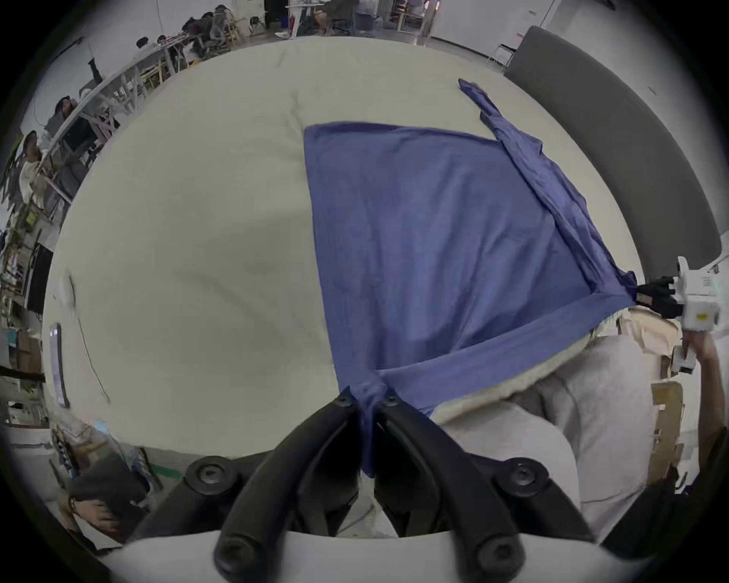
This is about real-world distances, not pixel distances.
Tell me how far it is between the spot at (401, 135) and the spot at (396, 210). -> 14.9 cm
Tell me the distance from the viewpoint to the spot at (396, 210). -> 24.0 cm
distance from the spot at (425, 289) to the spot at (268, 127)? -> 33.3 cm
Which object has the greater depth, the spot at (268, 127) or the spot at (239, 320)? -> the spot at (268, 127)
What's the depth of the spot at (245, 289) in this frame? -> 18.8 cm
Where along the depth axis is the spot at (401, 135), counting from the camera? -> 27.2 cm
